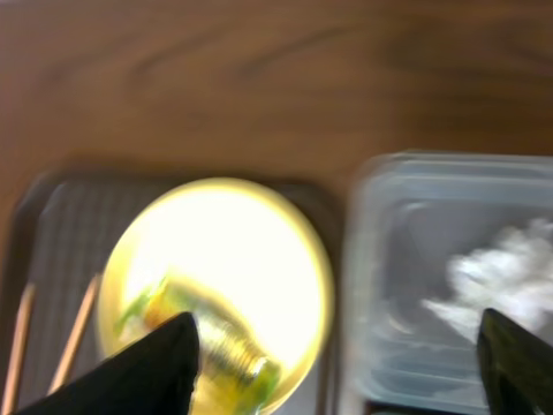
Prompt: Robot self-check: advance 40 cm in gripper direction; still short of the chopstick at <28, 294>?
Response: no

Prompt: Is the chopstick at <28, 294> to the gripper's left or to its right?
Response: left

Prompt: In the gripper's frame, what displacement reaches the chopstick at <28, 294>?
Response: left by 27.0 cm, down by 13.7 cm, forward by 19.3 cm

